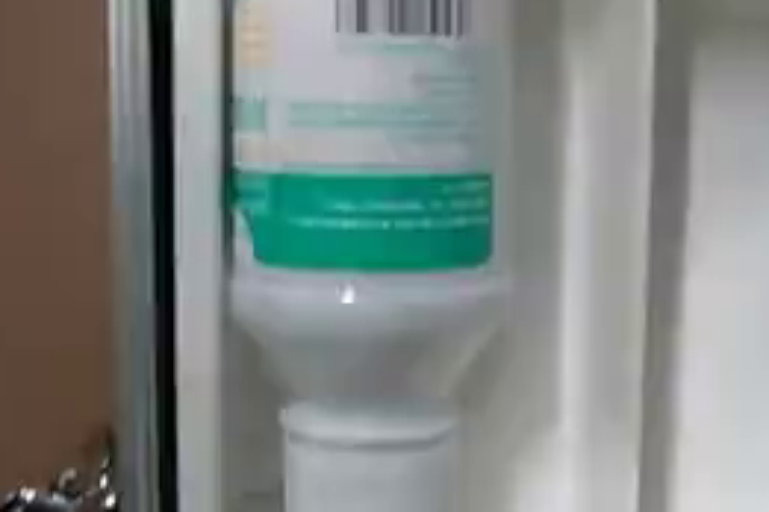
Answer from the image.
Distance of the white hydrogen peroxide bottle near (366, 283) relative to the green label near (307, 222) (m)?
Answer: 0.012 m.
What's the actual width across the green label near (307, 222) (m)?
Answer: 0.014 m.
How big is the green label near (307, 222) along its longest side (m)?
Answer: 0.036 m.
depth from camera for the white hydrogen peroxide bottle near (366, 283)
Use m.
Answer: 0.166 m.
